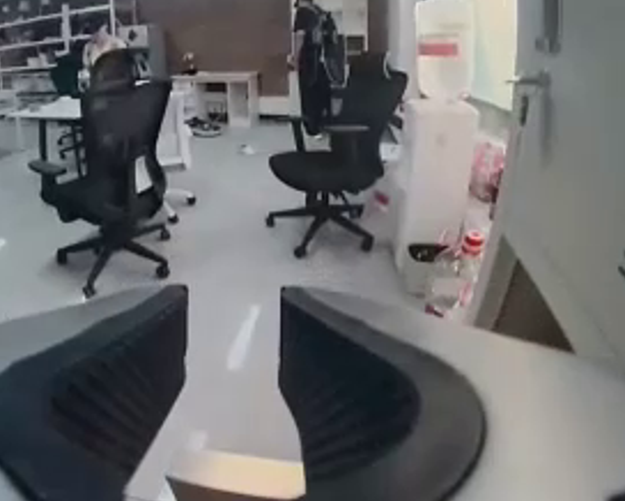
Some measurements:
Question: depth of pixel (338, 270)
Tell me briefly.
Answer: Pixel (338, 270) appears at a camera distance of 1.91 meters.

Question: How much depth separates pixel (109, 113) from pixel (283, 97)? Answer in a sentence.
Answer: The distance from the camera to pixel (283, 97) exceeds that to pixel (109, 113) by 3.36 meters.

Question: depth from camera for pixel (102, 58)
Tell me briefly.
Answer: The camera depth at pixel (102, 58) is 1.04 meters.

Question: What depth does the camera see pixel (377, 134) at? Tell me briefly.
Answer: The image puts pixel (377, 134) at a depth of 1.82 meters.

Question: Is the gap between the camera and pixel (187, 410) smaller than 0.7 meters?
Answer: No

Question: So how far away from us is pixel (368, 86) in this picture? Answer in a sentence.
Answer: The distance between the camera and pixel (368, 86) comes out to 1.83 meters.

Question: Using depth, how far is pixel (187, 410) from pixel (368, 86)? Answer in a sentence.
Answer: A string stretched from pixel (187, 410) to pixel (368, 86) would measure 1.77 meters.

